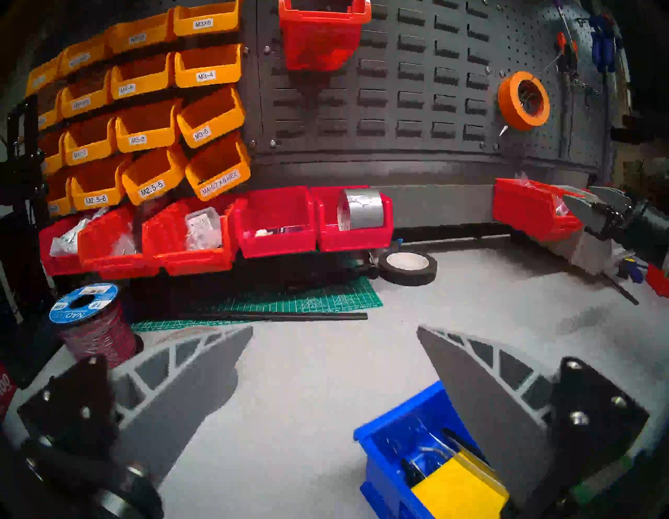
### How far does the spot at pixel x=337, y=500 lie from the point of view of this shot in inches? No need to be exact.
Roughly 6 in.

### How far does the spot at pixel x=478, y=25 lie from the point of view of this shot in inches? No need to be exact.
Roughly 15 in.

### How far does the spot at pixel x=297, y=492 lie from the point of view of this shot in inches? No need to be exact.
Roughly 7 in.

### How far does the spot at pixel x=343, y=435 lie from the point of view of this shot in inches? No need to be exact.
Roughly 8 in.

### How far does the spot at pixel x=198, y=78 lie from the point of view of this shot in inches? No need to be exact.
Roughly 12 in.

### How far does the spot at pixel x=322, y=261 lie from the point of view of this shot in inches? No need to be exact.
Roughly 21 in.

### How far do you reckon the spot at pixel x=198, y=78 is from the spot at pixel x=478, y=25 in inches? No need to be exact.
Roughly 20 in in a straight line.

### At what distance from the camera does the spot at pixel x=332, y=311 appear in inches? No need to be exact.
Approximately 15 in.

